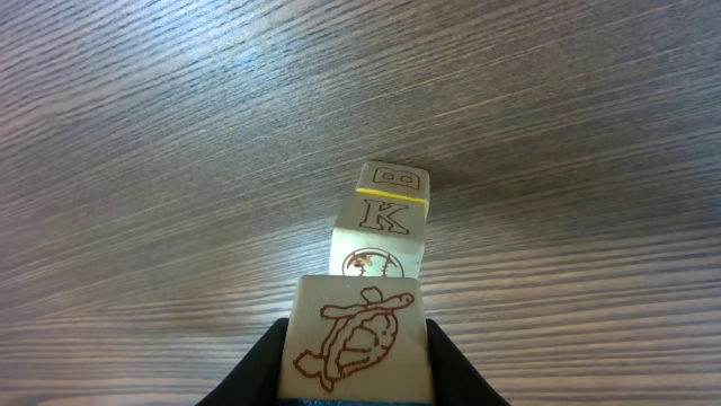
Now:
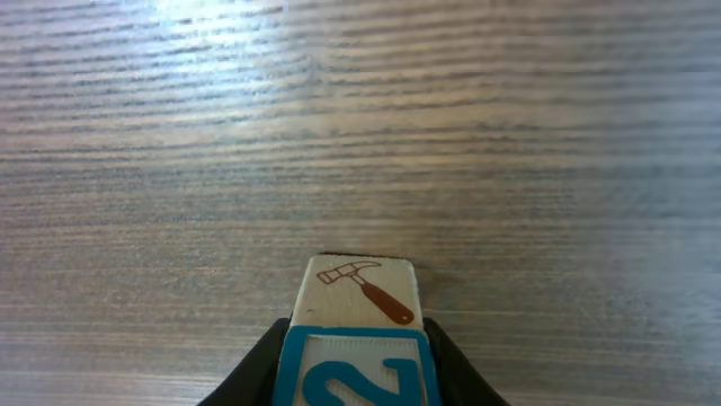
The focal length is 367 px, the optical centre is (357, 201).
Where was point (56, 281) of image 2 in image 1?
[189, 174]
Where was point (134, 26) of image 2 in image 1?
out of view
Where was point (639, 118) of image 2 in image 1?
out of view
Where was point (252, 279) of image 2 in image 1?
[313, 129]
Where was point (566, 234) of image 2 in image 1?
[517, 18]
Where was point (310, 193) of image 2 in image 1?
[335, 46]
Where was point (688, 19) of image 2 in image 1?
out of view
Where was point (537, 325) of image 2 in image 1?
[522, 103]
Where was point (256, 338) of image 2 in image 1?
[326, 180]
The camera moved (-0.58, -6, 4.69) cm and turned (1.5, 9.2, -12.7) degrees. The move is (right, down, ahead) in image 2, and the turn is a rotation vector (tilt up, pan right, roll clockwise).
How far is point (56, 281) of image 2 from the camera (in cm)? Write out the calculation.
Match in image 1: (189, 174)
Lens distortion: small
Without the rotation = (189, 174) rotated by (-1.5, -9.2, 12.7) degrees = (123, 135)
Shift in y = 135 - 281 = -146 px
Pixels from centre = 135 - 201 = -66 px
Depth = (focal length * move down - pixels from centre * move ahead) / shift = (367 * (-6) - (-66) * 4.69) / (-146) = (-2202 - (-309.54)) / (-146) = -1892.46 / (-146) = 13.0 cm
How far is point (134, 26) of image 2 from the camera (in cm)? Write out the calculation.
Match in image 1: out of view, so can't triangulate
Depth: about 8.9 cm
